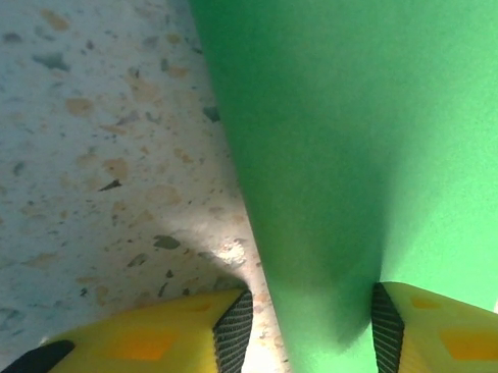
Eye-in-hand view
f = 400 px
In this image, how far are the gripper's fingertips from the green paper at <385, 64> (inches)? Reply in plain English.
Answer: The green paper at <385, 64> is 2.2 in away.
